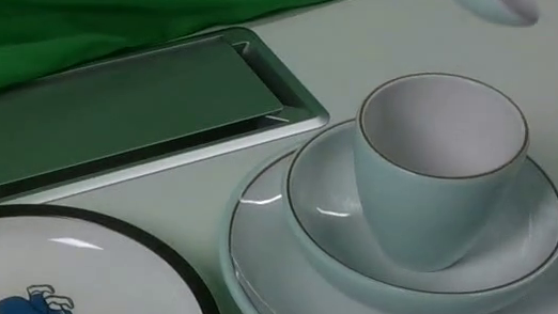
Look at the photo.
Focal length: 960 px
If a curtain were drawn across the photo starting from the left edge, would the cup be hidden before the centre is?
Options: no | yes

no

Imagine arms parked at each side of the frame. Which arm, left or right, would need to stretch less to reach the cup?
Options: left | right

right

